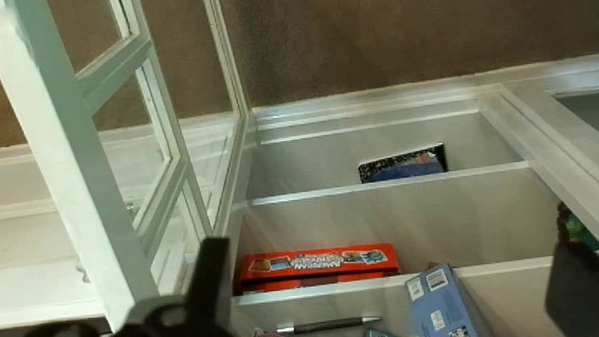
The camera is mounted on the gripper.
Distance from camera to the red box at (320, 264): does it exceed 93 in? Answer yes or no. no
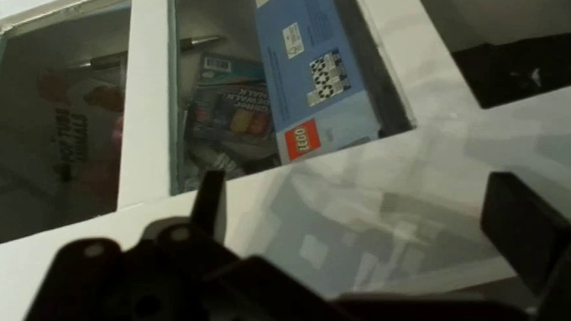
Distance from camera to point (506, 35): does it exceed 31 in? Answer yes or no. no
